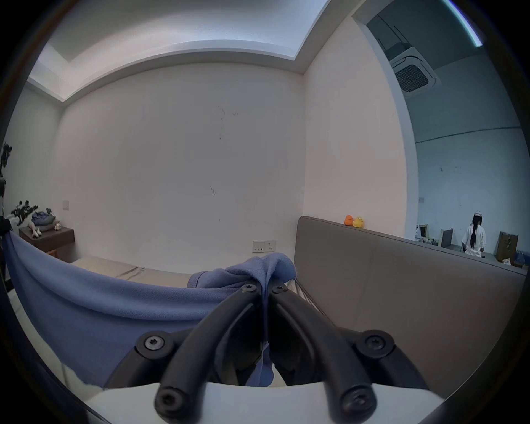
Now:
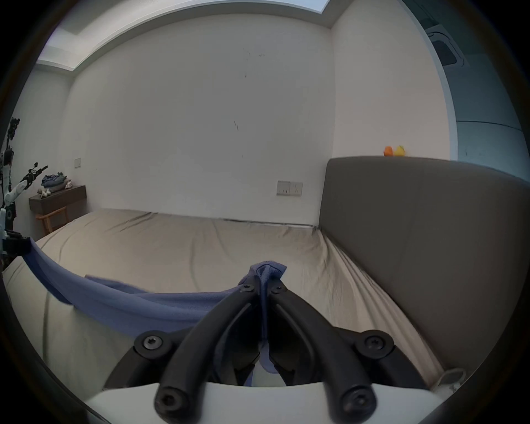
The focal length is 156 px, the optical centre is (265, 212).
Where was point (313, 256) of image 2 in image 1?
hidden
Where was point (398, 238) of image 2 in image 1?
[354, 301]
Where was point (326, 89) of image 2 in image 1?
[296, 146]
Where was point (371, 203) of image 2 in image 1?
[333, 267]
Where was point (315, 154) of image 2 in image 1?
[287, 213]
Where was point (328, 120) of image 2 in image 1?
[298, 178]
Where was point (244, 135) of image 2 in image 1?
[220, 199]
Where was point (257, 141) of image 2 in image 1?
[232, 205]
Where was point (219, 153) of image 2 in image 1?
[198, 217]
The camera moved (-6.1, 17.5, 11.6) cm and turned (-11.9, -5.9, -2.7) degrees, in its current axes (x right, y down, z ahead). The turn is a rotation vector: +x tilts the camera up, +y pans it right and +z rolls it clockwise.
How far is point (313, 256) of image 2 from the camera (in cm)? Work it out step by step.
Match in image 1: hidden, so can't triangulate
Depth: about 69.4 cm
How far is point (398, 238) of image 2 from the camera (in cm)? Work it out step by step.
Match in image 1: (354, 301)
Lens distortion: too large to triangulate
Depth: about 39.3 cm
